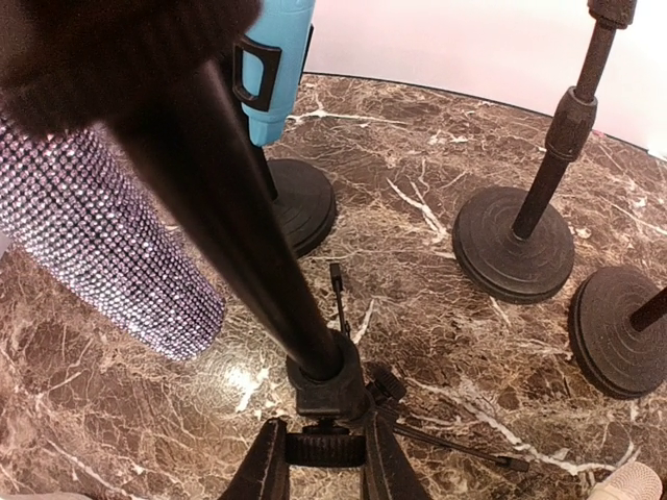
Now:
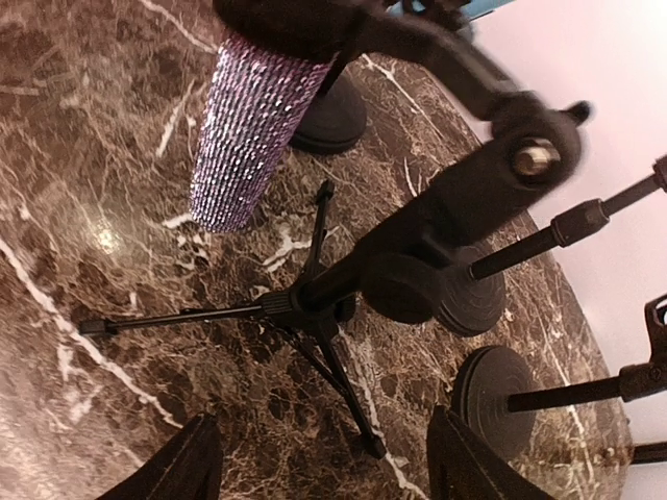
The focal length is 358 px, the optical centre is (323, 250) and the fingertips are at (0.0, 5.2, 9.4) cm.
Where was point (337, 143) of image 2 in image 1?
[320, 226]
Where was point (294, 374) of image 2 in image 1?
[416, 453]
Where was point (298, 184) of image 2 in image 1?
[315, 292]
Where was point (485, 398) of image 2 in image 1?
[606, 341]
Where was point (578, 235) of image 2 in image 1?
[580, 141]
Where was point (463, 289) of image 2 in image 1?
[518, 261]
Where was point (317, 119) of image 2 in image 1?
[286, 224]
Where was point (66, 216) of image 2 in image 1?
[166, 452]
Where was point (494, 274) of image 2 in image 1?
[541, 217]
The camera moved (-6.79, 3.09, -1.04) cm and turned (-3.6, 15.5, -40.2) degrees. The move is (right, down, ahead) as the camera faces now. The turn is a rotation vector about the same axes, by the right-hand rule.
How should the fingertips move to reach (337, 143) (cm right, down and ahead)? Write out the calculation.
In image 1: (320, 226)
Lens distortion: small
With the camera's turn undone = (320, 226) rotated by (3.6, -15.5, 40.2) degrees = (253, 174)
Disparity in x = 253 − 337 = -84 px
Pixels from centre = 253 − 323 = -70 px
Depth = (focal length × move right − pixels from centre × move ahead) ÷ disparity = (358 × (-6.79) − (-70) × (-1.04)) ÷ (-84) = (-2430.82 − 72.8) ÷ (-84) = -2503.62 ÷ (-84) = 29.8 cm
Right of the camera ≈ 1.2 cm
Down from the camera ≈ -9.3 cm
Offset = (right, down, depth) − fingertips = (1.2, -9.3, 29.8) − (0.0, 5.2, 9.4) = (1.2, -14.5, 20.4) cm
Between the fingers? no
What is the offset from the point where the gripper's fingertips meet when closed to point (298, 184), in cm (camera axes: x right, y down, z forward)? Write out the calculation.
In image 1: (315, 292)
Lens distortion: small
With the camera's turn undone = (315, 292) rotated by (3.6, -15.5, 40.2) degrees = (204, 223)
Disparity in x = 204 − 298 = -94 px
Pixels from centre = 204 − 323 = -119 px
Depth = (focal length × move right − pixels from centre × move ahead) ÷ disparity = (358 × (-6.79) − (-119) × (-1.04)) ÷ (-94) = (-2430.82 − 123.76) ÷ (-94) = -2554.58 ÷ (-94) = 27.2 cm
Right of the camera = (x − centre x) × depth ÷ focal length = (298 − 323) × 27.2 ÷ 358 = -1.9 cm
Down from the camera = (y − centre y) × depth ÷ focal length = (184 − 250) × 27.2 ÷ 358 = -5.0 cm
Offset = (right, down, depth) − fingertips = (-1.9, -5.0, 27.2) − (0.0, 5.2, 9.4) = (-1.9, -10.2, 17.8) cm
Between the fingers? no
